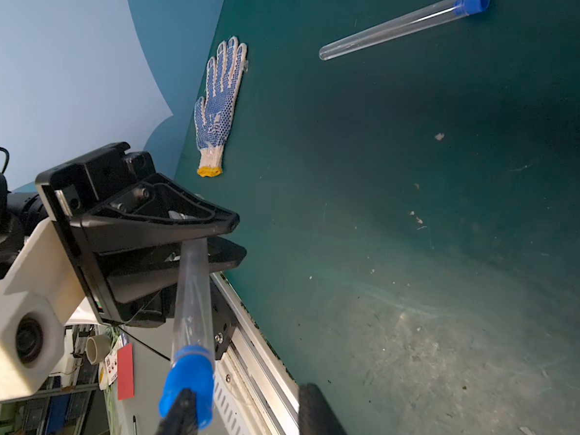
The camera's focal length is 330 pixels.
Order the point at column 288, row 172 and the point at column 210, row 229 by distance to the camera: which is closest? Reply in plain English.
The nearer one is the point at column 210, row 229.
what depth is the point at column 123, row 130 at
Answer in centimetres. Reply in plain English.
The point at column 123, row 130 sits about 58.1 centimetres away.
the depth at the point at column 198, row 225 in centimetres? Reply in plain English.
16.5 centimetres, roughly.
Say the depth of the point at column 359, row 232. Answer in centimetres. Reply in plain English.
About 31.6 centimetres from the camera.
